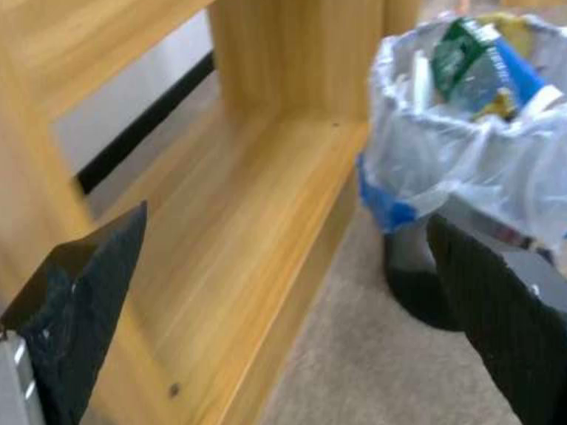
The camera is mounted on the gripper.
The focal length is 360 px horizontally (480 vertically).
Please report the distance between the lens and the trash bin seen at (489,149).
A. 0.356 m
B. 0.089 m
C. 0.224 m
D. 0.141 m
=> A.
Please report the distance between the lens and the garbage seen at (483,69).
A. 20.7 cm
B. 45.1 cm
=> B.
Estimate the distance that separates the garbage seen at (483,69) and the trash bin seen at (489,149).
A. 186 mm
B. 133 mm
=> B.
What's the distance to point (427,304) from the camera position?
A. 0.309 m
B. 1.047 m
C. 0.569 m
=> C.
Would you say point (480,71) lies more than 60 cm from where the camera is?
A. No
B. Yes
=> A.
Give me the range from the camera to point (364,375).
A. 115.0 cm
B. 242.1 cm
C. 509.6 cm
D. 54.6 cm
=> D.
